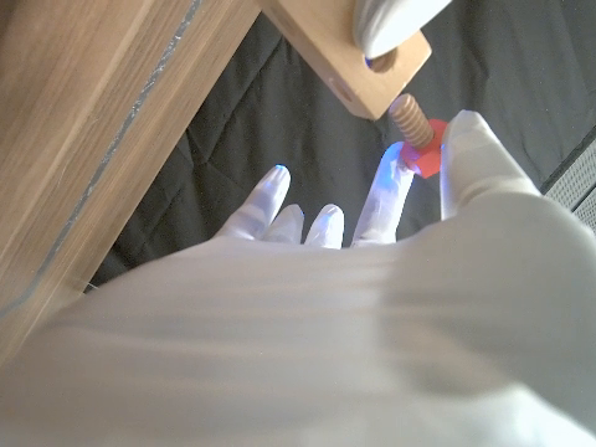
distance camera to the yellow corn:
not visible
block pixel:
(354, 65)
